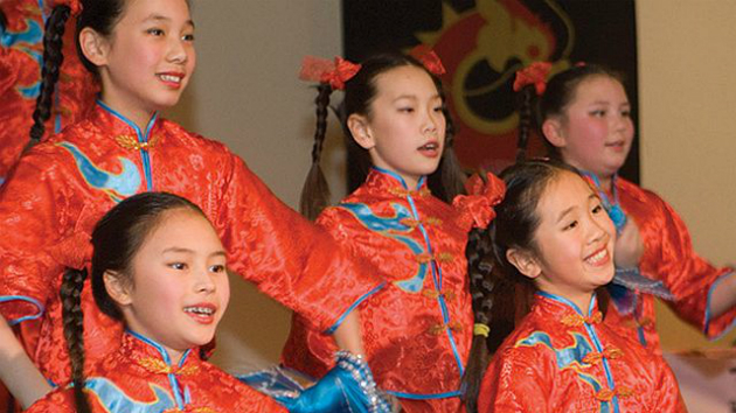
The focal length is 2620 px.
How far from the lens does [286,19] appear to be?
9.13 meters

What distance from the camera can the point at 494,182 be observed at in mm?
5672

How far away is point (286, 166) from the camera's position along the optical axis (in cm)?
910

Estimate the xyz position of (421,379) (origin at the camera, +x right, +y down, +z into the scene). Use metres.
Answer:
(0.13, 0.42, 6.38)

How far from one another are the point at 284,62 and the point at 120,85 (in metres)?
3.41

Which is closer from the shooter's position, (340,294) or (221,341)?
(340,294)

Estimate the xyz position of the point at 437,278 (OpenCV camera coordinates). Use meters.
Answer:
(0.18, 0.18, 6.59)

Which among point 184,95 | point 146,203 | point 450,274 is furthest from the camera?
point 184,95

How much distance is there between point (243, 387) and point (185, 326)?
244 mm

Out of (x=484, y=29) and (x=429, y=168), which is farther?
(x=484, y=29)

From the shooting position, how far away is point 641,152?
9898 millimetres

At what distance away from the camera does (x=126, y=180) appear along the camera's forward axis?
219 inches

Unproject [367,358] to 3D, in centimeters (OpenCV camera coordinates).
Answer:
(0, 37, 639)

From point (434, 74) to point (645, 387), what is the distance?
6.34ft

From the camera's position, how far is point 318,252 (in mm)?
5876

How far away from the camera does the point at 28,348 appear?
218 inches

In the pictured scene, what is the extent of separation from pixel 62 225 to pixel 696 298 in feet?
7.77

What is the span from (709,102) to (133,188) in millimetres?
4741

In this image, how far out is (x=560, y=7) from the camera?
9.52 m

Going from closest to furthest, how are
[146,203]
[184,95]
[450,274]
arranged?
[146,203] < [450,274] < [184,95]

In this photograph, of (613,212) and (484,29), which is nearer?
(613,212)

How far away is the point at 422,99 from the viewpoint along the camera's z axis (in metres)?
6.83

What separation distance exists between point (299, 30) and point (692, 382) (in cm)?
270
